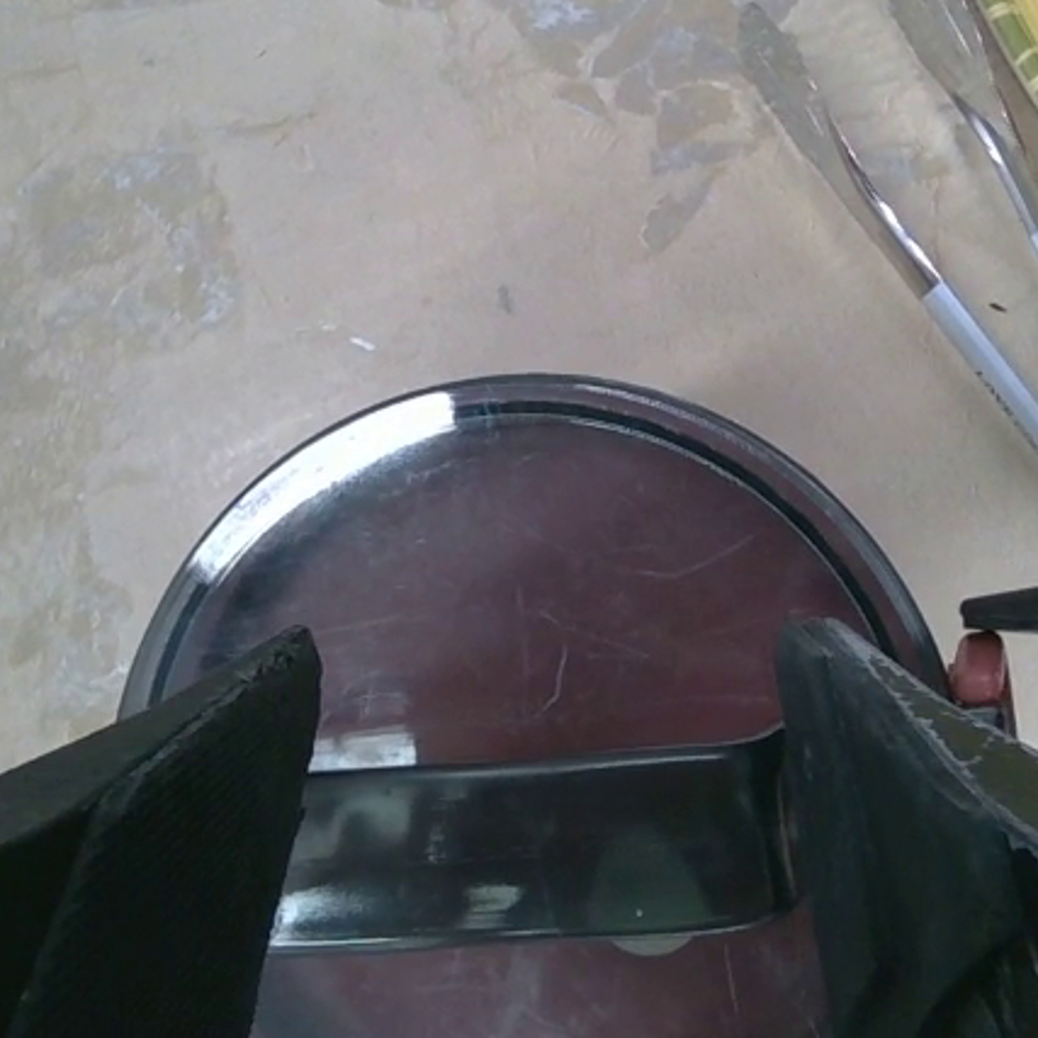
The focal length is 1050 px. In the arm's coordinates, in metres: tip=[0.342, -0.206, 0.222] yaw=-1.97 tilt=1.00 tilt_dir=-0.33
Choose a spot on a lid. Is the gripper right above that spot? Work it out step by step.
Lid: pixel (543, 550)
Where the gripper would land: (585, 634)
Offset right in the image ≈ -0.008 m
Offset up in the image ≈ 0.013 m
Image right, in the arm's axes = (cos(yaw), sin(yaw)) = (cos(-1.97), sin(-1.97)) = (-0.389, -0.921)
Image up, in the arm's axes = (-sin(yaw), cos(yaw)) = (0.921, -0.389)
Move = offset right · image right + offset up · image up = -0.008 · (-0.389, -0.921) + 0.013 · (0.921, -0.389) = (0.015, 0.002) m
Target = tip + move = (0.342, -0.206) + (0.015, 0.002) = (0.357, -0.204) m
Length of the move = √(0.015² + 0.002²) = 0.015 m
Lined up (within 0.02 m)? 0.015 < 0.02, so yes
